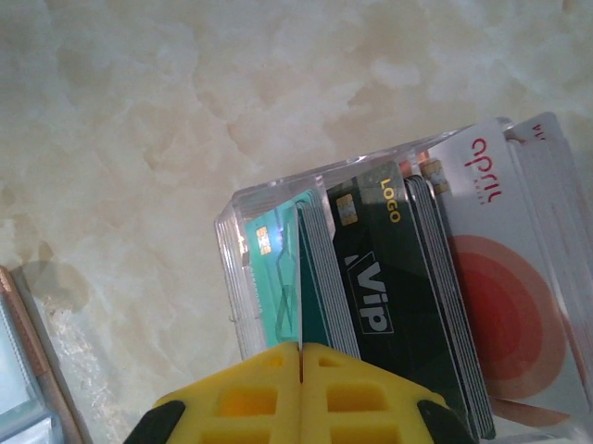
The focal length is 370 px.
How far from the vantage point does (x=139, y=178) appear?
18.6cm

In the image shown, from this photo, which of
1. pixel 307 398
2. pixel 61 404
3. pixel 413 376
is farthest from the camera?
pixel 61 404

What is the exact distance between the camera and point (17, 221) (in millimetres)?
185

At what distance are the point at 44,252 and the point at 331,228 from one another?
0.493 feet

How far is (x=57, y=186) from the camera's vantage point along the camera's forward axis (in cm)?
18.7

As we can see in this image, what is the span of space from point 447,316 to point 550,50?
16.9cm

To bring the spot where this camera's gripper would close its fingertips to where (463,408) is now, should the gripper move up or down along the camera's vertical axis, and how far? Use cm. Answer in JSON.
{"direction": "down", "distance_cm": 2.1}

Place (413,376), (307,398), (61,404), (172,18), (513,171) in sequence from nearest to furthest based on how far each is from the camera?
1. (307,398)
2. (513,171)
3. (413,376)
4. (61,404)
5. (172,18)

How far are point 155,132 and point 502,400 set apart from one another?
190 millimetres

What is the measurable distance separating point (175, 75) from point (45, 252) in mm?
113

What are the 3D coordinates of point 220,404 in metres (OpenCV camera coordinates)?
(-0.014, 0.033, 0.067)

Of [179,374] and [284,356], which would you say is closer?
[284,356]

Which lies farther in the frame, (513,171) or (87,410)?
(87,410)

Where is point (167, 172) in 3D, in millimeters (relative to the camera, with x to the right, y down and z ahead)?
(-66, -27, 187)

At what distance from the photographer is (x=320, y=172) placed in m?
0.13

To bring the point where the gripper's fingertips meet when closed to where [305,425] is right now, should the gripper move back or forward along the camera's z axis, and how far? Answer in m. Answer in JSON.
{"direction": "back", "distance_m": 0.036}

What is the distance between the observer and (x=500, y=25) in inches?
7.63

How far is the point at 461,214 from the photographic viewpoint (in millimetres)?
118

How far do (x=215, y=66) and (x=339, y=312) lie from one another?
0.480 ft

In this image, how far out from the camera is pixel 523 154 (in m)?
0.10

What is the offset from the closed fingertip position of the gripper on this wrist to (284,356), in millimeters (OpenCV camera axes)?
(-3, -6, -11)

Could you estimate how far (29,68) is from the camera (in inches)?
7.68

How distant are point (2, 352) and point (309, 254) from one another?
0.504 feet

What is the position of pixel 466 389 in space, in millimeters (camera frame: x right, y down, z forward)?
(53, 51, 112)

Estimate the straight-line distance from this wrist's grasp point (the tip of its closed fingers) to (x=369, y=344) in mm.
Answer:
51

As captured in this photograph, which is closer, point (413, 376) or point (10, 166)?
point (413, 376)

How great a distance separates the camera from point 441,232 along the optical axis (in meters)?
0.12
